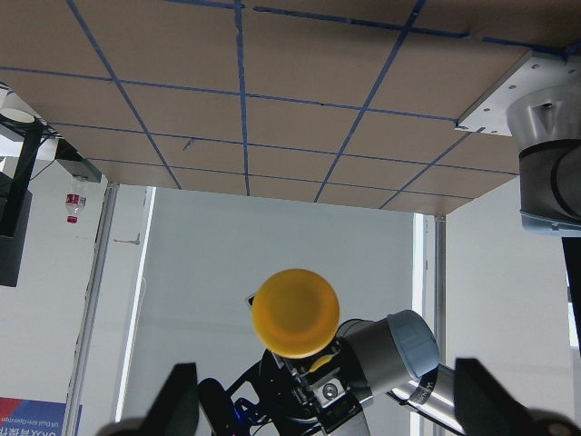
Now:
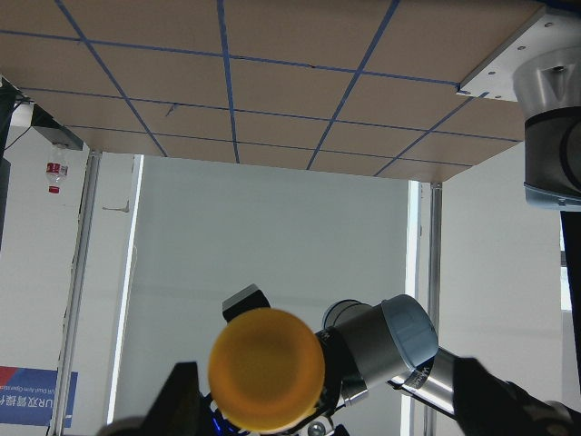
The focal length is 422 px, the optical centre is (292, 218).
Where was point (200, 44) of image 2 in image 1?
[219, 83]
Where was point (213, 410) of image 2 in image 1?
[236, 399]
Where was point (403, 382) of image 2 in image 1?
[408, 398]
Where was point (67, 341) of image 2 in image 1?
[78, 368]
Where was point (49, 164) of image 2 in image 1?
[69, 195]
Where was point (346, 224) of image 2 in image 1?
[352, 258]
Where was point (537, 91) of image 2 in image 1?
[529, 125]
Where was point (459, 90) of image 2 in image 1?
[458, 125]
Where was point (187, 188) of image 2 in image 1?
[196, 221]
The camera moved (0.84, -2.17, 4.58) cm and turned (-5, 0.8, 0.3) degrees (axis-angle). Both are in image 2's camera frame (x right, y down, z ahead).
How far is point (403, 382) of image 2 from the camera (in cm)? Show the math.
Match in image 1: (408, 398)
Lens distortion: small
Corrected for the turn = (408, 398) rotated by (5, -0.8, -0.3) degrees = (399, 355)
Disparity in y = 355 - 382 = -27 px
Pixels from centre = 355 - 218 = 137 px
Depth = (focal length × move down - pixels from centre × move ahead) / disparity = (422 × (-2.17) - 137 × 4.58) / (-27) = (-915.74 - 627.46) / (-27) = -1543.2 / (-27) = 57.2 cm
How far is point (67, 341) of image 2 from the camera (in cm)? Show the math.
Match in image 1: (78, 368)
Lens distortion: small
Corrected for the turn = (78, 368) rotated by (5, -0.8, -0.3) degrees = (77, 330)
Disparity in y = 330 - 341 = -11 px
Pixels from centre = 330 - 218 = 112 px
Depth = (focal length × move down - pixels from centre × move ahead) / disparity = (422 × (-2.17) - 112 × 4.58) / (-11) = (-915.74 - 512.96) / (-11) = -1428.7 / (-11) = 129.9 cm
